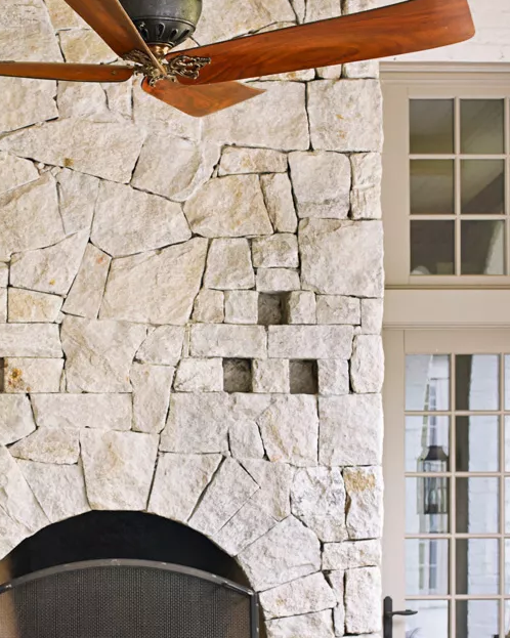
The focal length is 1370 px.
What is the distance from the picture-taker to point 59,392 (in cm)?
467

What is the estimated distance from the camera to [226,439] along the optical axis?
474cm

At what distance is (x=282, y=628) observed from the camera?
186 inches

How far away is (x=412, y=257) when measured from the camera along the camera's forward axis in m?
5.48

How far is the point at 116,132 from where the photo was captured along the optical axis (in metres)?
4.78

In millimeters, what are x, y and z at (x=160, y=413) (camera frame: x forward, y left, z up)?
(4708, 327, -326)

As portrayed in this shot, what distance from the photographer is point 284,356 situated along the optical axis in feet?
15.7

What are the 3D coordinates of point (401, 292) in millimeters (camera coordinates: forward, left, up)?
(5409, -563, 100)

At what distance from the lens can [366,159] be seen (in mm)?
4863

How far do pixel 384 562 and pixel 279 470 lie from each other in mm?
876

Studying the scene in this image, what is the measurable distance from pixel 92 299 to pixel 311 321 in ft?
2.51

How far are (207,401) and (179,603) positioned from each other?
714 millimetres

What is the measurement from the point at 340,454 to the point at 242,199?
3.11 feet

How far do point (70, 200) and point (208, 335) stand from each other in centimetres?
67

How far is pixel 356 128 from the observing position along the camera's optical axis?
16.0 ft

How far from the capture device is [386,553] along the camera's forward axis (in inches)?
212

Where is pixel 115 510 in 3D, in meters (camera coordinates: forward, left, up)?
(4.70, 0.48, -0.67)

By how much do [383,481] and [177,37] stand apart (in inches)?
102
